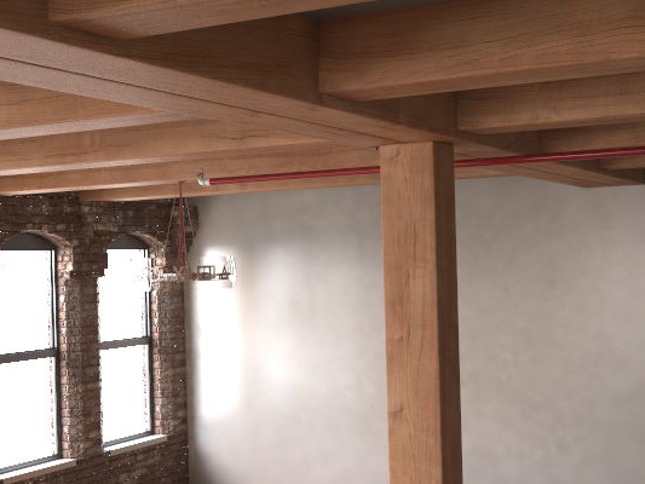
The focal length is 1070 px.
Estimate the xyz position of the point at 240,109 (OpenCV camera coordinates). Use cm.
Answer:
(-31, -50, 405)

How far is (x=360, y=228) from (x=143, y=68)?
763 centimetres

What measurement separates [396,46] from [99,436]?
24.3 feet

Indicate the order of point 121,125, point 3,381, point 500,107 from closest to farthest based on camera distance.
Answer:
1. point 121,125
2. point 500,107
3. point 3,381

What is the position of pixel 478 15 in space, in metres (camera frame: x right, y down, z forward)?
(0.53, -0.78, 3.70)

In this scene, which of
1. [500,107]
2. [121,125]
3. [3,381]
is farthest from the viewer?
[3,381]

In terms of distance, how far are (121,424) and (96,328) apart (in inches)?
46.7

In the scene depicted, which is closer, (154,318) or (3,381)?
(3,381)

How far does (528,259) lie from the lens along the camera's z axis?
9923mm

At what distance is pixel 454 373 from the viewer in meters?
5.51

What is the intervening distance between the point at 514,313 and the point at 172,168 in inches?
149

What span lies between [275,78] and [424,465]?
96.6 inches

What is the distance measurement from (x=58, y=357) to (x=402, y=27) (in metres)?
7.10

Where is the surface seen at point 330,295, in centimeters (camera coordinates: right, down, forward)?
(8, 55, 1086)

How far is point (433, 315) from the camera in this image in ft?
17.5

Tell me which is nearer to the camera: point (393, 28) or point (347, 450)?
point (393, 28)

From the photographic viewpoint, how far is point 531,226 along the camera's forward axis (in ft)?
32.5

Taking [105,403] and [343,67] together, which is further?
[105,403]

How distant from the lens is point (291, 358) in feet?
36.3

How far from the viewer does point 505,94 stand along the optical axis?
5181 mm

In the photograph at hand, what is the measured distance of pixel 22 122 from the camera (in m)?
4.66

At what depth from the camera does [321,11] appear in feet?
12.6

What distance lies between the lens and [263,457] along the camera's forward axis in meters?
11.2
